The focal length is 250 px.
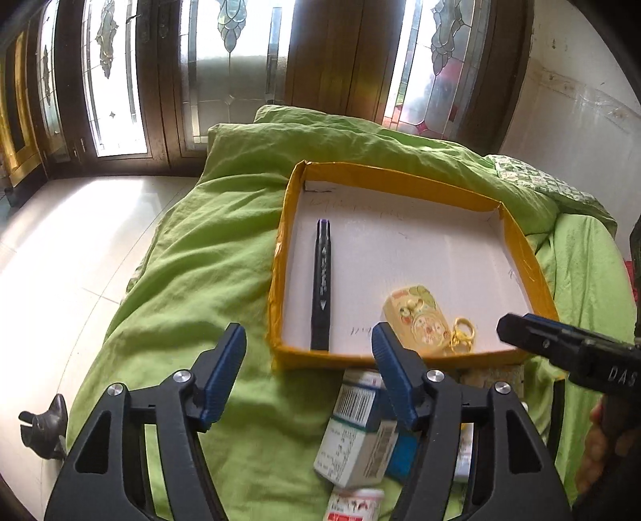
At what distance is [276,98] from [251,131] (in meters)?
0.771

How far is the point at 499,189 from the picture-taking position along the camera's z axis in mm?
296

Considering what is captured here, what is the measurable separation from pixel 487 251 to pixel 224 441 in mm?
357

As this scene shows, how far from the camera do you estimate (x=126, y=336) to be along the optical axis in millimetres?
154

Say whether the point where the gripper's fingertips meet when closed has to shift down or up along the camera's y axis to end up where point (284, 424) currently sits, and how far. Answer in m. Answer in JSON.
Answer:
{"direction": "down", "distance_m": 0.070}

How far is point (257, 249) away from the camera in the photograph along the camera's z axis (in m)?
0.222

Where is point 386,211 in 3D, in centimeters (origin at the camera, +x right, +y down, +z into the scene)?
(9.6, -6.4, 29.3)

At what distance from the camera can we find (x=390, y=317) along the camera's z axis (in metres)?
0.196

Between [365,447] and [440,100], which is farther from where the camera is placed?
[440,100]

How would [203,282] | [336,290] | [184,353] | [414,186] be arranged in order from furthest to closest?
[414,186]
[336,290]
[203,282]
[184,353]

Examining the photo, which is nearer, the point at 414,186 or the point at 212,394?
the point at 212,394

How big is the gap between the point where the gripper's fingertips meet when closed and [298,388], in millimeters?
59

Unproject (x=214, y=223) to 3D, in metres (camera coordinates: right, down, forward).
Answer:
(-0.091, -0.039, 0.226)

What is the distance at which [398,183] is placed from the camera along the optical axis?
0.293 metres

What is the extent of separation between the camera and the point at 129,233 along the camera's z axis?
866mm

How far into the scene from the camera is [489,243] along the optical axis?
28.0 cm

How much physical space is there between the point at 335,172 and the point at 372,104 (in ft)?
2.582

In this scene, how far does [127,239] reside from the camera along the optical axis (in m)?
0.843

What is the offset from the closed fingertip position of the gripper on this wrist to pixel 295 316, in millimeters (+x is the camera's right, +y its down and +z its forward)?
(-10, 8, 66)

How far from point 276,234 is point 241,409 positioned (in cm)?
16.6

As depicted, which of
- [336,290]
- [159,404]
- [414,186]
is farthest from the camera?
[414,186]

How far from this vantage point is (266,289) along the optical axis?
7.92 inches

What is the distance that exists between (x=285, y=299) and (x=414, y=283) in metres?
0.127

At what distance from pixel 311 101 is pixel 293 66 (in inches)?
6.74

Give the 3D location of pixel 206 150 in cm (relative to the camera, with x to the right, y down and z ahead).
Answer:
(-51.4, -56.8, 107.4)

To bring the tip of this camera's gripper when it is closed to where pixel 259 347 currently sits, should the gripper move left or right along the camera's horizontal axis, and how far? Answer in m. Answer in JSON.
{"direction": "left", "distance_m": 0.036}
